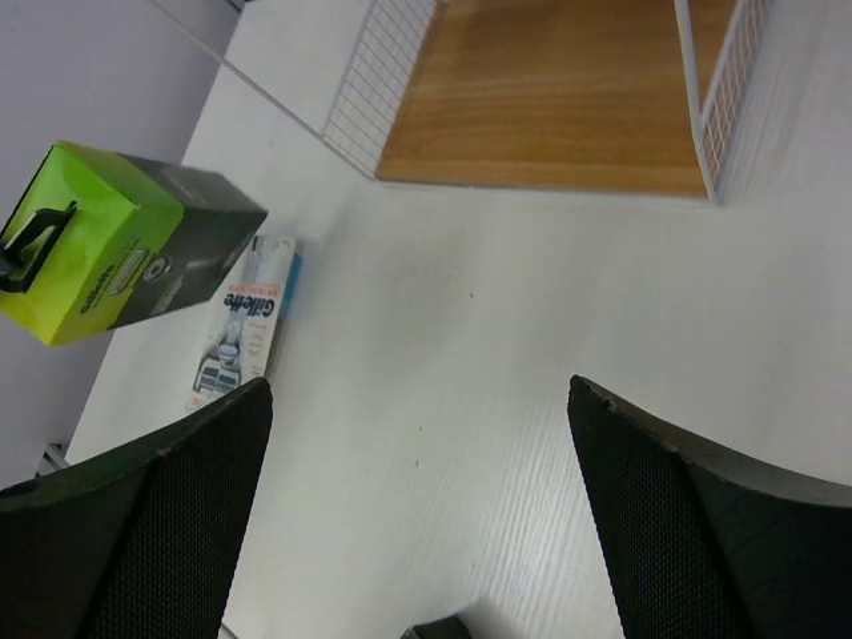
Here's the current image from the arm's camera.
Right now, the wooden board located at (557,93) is three hundred forty millimetres from the gripper tips.
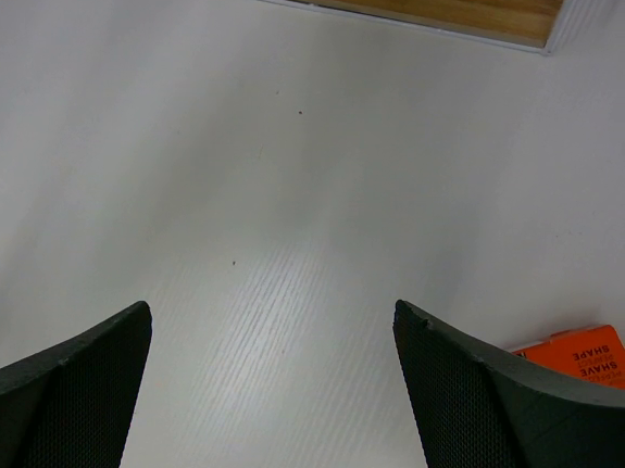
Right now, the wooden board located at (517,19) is two hundred ninety-seven millimetres from the gripper tips.
